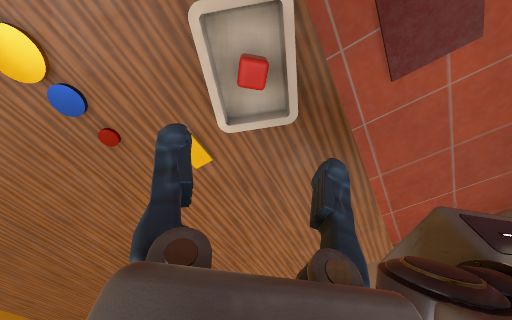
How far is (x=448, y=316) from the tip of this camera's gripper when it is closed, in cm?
16.8

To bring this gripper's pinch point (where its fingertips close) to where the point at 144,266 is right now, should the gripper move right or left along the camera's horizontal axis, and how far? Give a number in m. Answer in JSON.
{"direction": "left", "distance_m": 0.023}

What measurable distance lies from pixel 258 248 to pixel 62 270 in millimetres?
763

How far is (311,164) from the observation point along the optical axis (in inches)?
21.66

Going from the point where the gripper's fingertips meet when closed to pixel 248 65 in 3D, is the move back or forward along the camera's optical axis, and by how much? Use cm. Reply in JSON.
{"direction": "forward", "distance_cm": 23.4}

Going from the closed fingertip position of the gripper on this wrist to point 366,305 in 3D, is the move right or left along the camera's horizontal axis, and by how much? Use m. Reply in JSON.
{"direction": "right", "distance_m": 0.025}

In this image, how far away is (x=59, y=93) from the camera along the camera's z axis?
1.379 feet

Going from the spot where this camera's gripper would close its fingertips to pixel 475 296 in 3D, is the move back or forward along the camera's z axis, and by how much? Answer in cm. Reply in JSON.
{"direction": "forward", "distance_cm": 2.6}

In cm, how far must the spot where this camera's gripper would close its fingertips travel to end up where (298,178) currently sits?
47.1

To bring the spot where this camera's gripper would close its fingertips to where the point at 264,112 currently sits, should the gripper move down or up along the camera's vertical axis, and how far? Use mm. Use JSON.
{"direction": "up", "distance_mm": 101}

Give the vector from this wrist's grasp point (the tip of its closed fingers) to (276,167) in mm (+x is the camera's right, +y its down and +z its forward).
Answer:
(54, 22, 430)

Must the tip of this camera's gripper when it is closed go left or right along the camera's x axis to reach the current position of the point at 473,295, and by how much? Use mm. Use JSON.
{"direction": "right", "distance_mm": 155}

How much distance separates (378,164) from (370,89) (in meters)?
0.600

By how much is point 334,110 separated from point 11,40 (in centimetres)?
61.6

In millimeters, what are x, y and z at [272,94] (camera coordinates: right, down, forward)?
(34, -137, 439)

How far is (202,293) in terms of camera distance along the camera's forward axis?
0.041 metres

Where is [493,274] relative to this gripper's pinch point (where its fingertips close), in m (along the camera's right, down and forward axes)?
(0.210, 0.103, 0.063)

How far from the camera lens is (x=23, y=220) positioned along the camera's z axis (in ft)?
2.113

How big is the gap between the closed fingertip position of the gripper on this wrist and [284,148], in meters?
0.404

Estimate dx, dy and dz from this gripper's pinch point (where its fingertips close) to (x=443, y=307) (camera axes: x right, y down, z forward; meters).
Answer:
(0.129, 0.104, 0.022)
